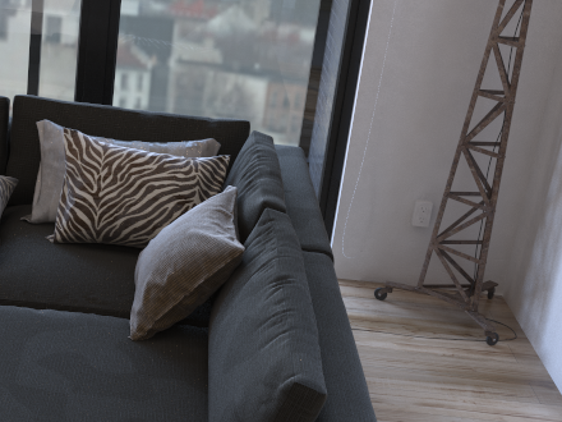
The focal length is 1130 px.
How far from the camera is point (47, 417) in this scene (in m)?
2.42

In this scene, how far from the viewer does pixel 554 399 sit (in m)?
3.69

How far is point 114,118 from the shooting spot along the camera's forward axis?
3651 millimetres

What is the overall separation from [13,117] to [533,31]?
185 cm

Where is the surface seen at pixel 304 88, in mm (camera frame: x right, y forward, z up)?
(84, 4225, 449)

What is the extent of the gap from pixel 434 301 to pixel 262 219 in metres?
1.57

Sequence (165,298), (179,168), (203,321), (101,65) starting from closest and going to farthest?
(165,298)
(203,321)
(179,168)
(101,65)

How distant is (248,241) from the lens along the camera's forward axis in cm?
290

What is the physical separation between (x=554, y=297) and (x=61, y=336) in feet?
6.04

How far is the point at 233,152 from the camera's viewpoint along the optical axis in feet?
12.1

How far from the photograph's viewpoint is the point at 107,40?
161 inches

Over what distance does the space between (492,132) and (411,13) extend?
54 centimetres

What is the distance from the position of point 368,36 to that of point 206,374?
1.75 m

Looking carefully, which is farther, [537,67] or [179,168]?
[537,67]

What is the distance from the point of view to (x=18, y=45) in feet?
13.4

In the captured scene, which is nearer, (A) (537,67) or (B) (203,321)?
(B) (203,321)

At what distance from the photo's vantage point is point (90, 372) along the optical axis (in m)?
2.63

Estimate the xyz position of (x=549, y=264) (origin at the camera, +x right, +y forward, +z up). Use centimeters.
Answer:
(92, 398, -19)

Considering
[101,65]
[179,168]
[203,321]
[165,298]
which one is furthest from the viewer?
[101,65]

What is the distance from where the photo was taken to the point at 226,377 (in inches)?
95.3

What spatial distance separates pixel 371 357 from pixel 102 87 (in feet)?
4.53

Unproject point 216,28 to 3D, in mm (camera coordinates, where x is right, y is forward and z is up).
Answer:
(-236, 4125, 658)

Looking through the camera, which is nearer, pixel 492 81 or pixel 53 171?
pixel 53 171
